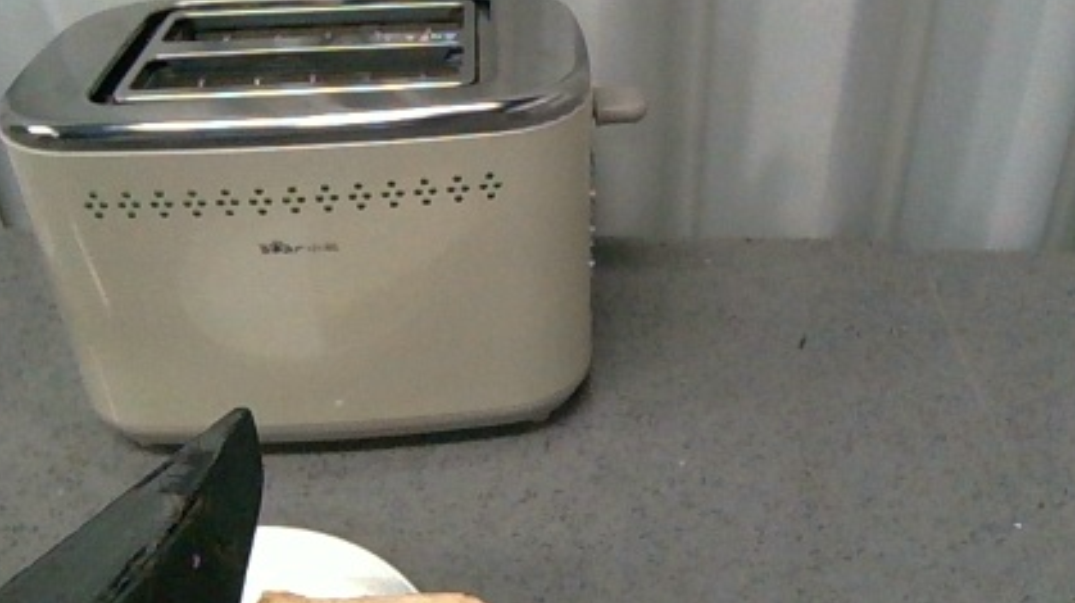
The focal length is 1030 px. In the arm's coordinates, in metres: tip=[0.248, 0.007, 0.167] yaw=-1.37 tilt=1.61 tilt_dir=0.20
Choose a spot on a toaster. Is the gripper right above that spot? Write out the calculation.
Toaster: at (306, 224)
Going straight down, the gripper lands: below the image
Error right in the image ≈ -0.125 m
Error up in the image ≈ 0.296 m
Image right, in the arm's axes = (cos(yaw), sin(yaw)) = (cos(-1.37), sin(-1.37)) = (0.199, -0.980)
Image up, in the arm's axes = (-sin(yaw), cos(yaw)) = (0.980, 0.199)
Move = error right * image right + error up * image up = -0.125 * (0.199, -0.980) + 0.296 * (0.980, 0.199) = (0.265, 0.181) m
Target = tip + move = (0.248, 0.007) + (0.265, 0.181) = (0.513, 0.188) m
Length of the move = sqrt(0.265^2 + 0.181^2) = 0.321 m
Lined up (within 0.02 m)? 0.321 >= 0.02, so no
